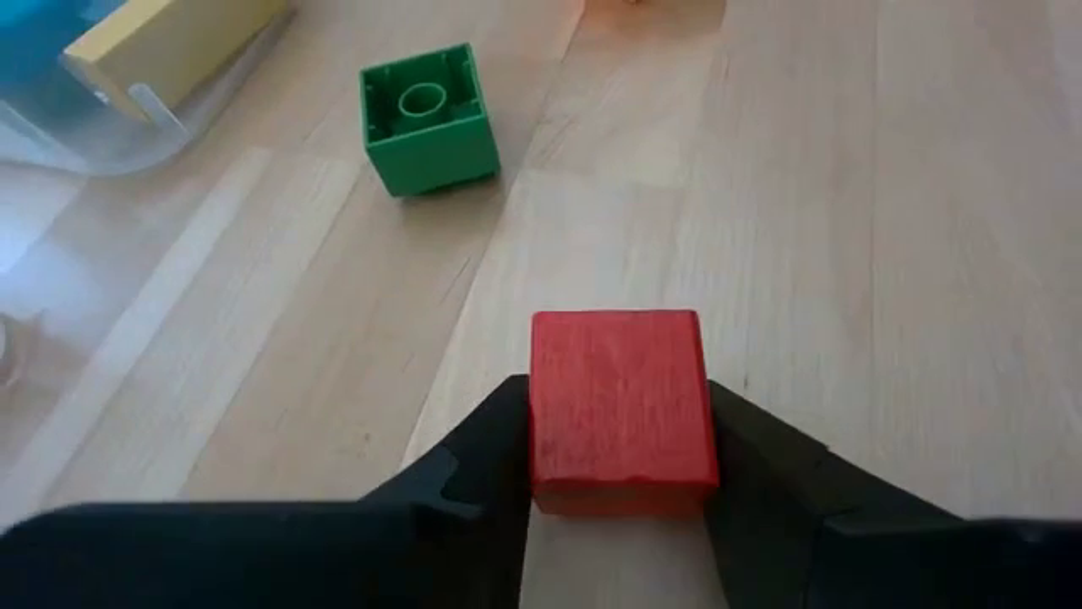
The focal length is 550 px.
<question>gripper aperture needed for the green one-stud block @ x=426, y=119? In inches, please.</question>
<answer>1.2 inches.</answer>
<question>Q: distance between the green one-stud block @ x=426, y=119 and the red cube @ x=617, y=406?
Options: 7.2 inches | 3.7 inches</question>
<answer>3.7 inches</answer>
